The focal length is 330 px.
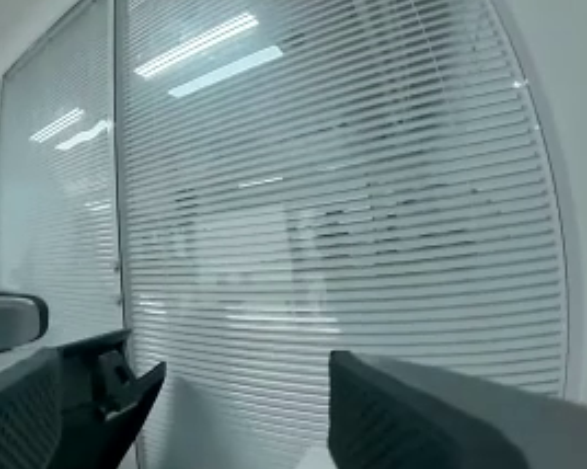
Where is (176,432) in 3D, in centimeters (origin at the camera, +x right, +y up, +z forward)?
(-31.2, -60.6, 89.2)

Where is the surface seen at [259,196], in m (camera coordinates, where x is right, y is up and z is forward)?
(-0.080, 0.093, 0.808)

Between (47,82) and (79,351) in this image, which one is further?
(47,82)

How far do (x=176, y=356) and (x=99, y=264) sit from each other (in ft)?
1.353

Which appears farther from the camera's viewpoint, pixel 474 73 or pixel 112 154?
pixel 112 154

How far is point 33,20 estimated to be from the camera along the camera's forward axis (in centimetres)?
122.3

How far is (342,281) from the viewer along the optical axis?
2.469 ft

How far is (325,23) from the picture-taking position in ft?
2.452

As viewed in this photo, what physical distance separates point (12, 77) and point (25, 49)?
22.5cm

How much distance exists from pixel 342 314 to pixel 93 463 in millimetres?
724

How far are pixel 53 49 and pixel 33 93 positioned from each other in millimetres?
254

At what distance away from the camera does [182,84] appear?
88.2 cm

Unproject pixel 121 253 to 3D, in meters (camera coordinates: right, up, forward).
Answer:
(-0.532, -0.071, 0.948)

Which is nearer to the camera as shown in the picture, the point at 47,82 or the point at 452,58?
the point at 452,58

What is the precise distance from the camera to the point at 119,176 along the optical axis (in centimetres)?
96.3

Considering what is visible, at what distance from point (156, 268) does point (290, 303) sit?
413 millimetres

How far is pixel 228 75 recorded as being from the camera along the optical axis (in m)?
0.833

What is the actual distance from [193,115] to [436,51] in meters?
0.642

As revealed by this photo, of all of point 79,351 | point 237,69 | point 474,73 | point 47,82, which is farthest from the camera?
point 47,82

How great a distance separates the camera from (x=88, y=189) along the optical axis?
101.4 centimetres

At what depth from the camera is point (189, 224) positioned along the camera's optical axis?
878mm

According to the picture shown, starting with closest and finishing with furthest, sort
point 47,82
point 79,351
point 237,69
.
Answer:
1. point 79,351
2. point 237,69
3. point 47,82

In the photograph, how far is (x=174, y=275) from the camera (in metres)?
0.895
